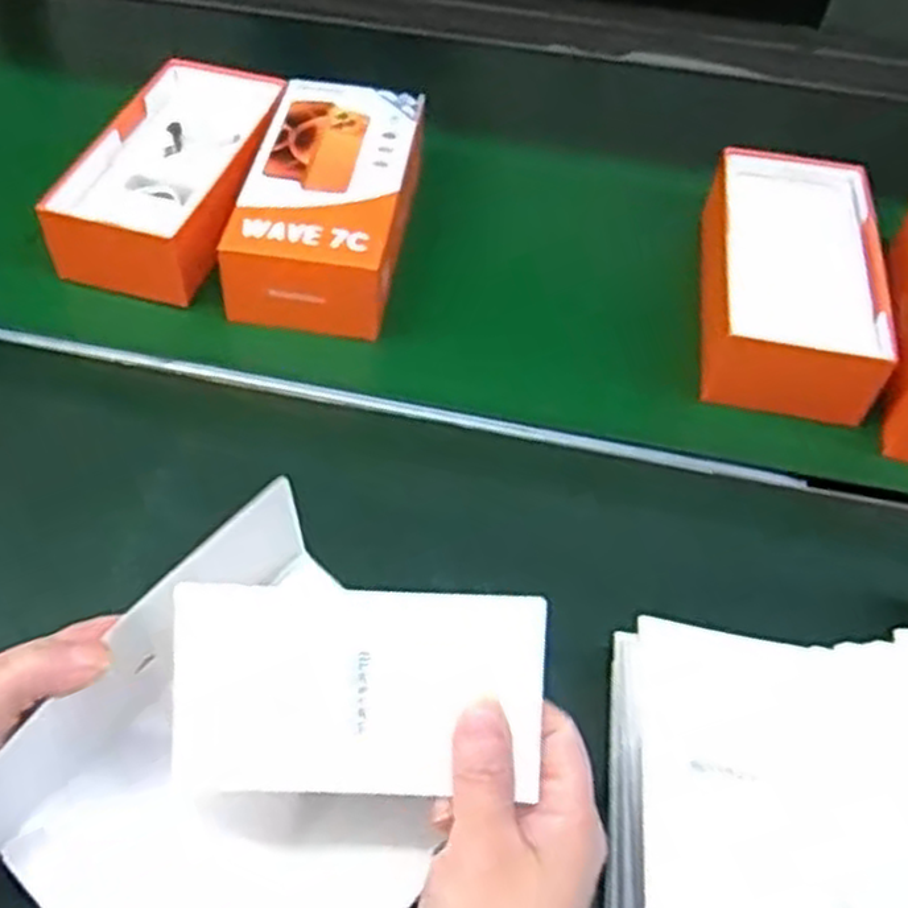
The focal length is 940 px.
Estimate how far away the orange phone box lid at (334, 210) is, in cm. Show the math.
Endpoints: (350, 84), (288, 329)
Real size ≈ 15.9 cm
Apparent size = √((350 − 288)² + (329 − 84)²) = 253 px
Distance from the camera = focal length × real size ÷ apparent size = 940 × 15.9 ÷ 253 = 59.1 cm
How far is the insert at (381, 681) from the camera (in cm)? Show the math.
Endpoints: (170, 683), (542, 700)
Real size ≈ 12.1 cm
Apparent size = √((542 − 170)² + (700 − 683)²) = 372 px
Distance from the camera = focal length × real size ÷ apparent size = 940 × 12.1 ÷ 372 = 30.6 cm
